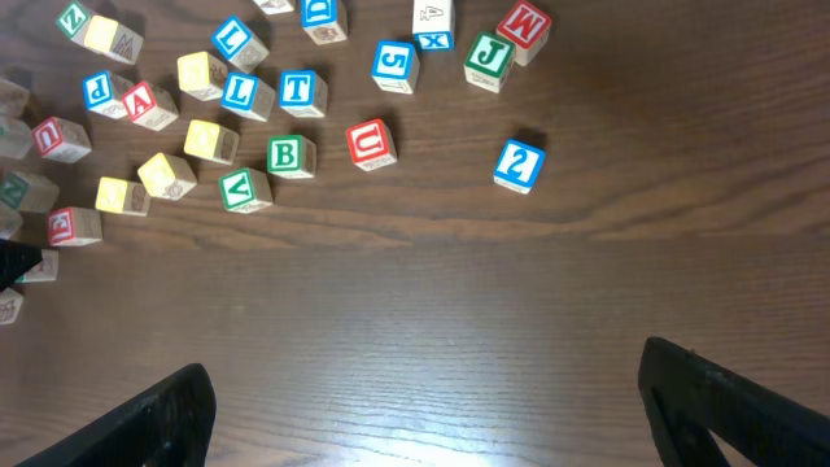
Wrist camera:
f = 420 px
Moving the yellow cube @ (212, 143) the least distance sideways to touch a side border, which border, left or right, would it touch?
Left.

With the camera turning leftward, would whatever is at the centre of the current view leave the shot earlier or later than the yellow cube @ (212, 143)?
Earlier.

